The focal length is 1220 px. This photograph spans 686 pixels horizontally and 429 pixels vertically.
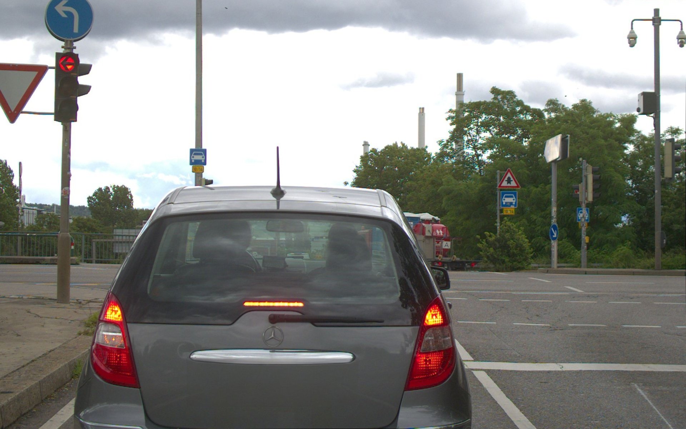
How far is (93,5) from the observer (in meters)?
15.3

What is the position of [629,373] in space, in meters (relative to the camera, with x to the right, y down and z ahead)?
(2.61, 1.47, 11.07)

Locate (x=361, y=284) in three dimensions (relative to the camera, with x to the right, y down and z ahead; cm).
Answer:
(9, 31, 520)

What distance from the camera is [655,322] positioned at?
53.8 feet

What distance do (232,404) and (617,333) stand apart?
10376 mm

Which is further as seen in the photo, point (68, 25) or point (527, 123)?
point (527, 123)

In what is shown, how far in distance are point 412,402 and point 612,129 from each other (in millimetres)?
53971

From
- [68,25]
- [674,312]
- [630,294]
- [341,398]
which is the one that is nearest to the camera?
[341,398]

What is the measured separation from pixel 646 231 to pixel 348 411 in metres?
51.0

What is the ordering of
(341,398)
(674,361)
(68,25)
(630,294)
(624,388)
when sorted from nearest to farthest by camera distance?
1. (341,398)
2. (624,388)
3. (674,361)
4. (68,25)
5. (630,294)

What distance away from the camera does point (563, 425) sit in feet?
27.5

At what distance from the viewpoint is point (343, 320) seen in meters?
5.27

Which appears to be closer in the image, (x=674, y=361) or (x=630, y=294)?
(x=674, y=361)

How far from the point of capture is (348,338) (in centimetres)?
506

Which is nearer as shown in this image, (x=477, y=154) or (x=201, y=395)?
(x=201, y=395)

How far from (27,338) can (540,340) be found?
577cm

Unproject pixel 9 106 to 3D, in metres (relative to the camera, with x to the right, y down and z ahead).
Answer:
(-3.99, -1.24, 14.75)

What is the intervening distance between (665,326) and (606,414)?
23.8 feet

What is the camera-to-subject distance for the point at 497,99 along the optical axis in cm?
7371

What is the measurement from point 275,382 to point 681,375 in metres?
6.84

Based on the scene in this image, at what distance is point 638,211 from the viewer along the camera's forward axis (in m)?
53.2

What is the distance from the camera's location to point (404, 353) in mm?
5110

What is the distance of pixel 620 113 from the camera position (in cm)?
6054
